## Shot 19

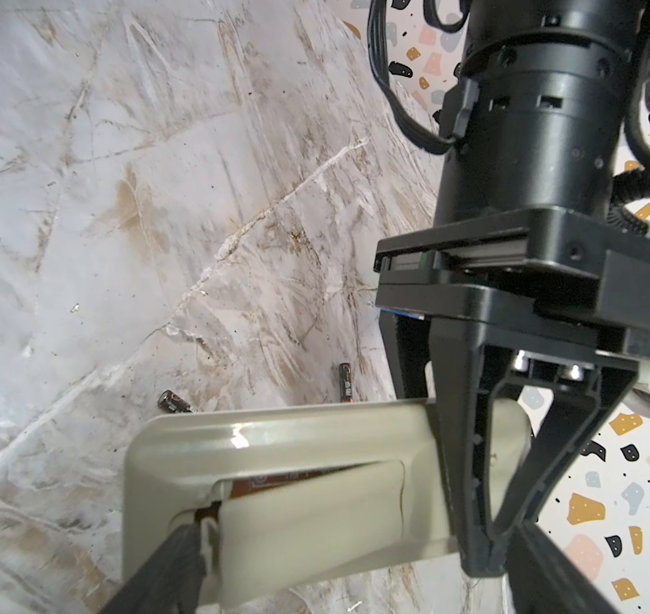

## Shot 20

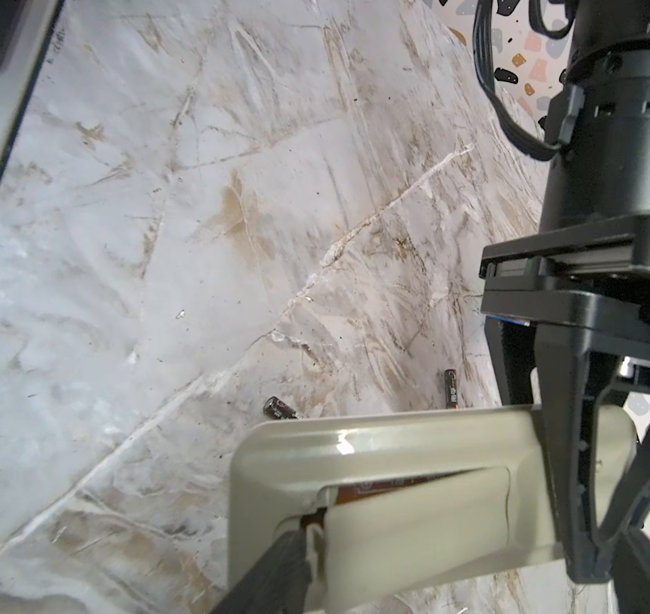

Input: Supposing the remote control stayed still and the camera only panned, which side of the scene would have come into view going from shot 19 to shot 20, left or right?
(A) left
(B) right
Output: (A) left
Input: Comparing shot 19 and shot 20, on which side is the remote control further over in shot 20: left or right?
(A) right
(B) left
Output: (A) right
